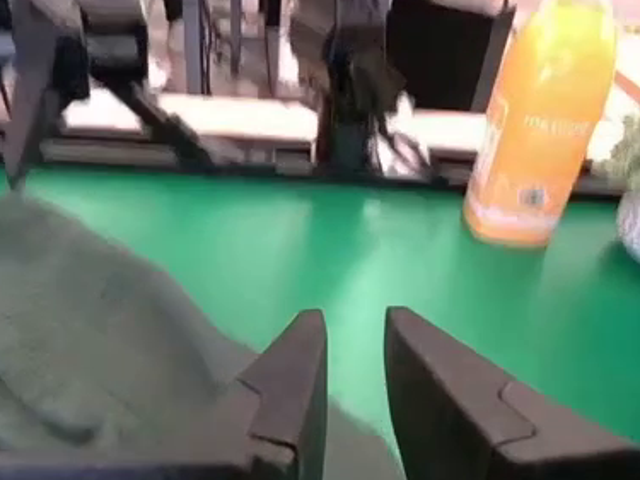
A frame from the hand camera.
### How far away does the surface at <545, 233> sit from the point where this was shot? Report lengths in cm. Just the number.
47.0

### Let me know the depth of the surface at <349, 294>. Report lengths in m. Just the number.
0.417

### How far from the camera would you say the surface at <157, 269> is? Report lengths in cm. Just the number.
36.0

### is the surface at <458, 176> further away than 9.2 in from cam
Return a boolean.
true

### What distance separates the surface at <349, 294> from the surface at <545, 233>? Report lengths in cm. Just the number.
18.1

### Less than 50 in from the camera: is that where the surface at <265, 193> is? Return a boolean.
true

